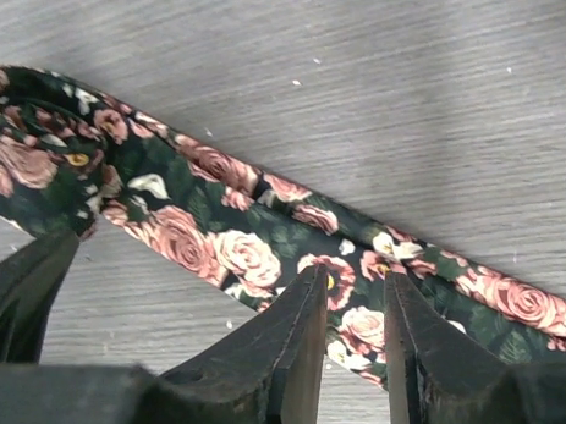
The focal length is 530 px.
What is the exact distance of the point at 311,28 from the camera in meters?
0.199

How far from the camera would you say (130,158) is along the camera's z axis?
237 mm

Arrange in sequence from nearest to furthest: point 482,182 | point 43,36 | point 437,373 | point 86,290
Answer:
point 437,373, point 482,182, point 43,36, point 86,290

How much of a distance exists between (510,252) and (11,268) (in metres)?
0.167

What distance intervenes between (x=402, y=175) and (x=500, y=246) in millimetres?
45

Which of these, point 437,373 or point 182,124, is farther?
point 182,124

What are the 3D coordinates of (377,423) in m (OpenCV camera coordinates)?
(0.041, 0.092, 0.225)

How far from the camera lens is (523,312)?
0.602 ft

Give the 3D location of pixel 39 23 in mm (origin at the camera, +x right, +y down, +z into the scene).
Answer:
(-106, -83, 254)

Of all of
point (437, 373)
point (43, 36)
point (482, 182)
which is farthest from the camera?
point (43, 36)

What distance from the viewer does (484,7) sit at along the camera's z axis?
0.558ft

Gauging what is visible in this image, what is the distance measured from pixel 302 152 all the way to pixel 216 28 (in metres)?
0.059

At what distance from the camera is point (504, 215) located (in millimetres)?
182

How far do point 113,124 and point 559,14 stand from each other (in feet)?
0.593

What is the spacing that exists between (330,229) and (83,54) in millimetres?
135

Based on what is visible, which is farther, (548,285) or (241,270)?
(241,270)

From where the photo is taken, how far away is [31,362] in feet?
0.643

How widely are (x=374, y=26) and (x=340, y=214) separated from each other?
0.232 ft

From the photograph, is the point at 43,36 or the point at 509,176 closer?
the point at 509,176

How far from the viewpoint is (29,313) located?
7.54 inches

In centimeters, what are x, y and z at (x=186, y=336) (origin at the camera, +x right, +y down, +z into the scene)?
(-4.5, 6.0, 26.0)

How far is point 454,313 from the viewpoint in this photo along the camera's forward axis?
194mm

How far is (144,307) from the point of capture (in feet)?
0.875
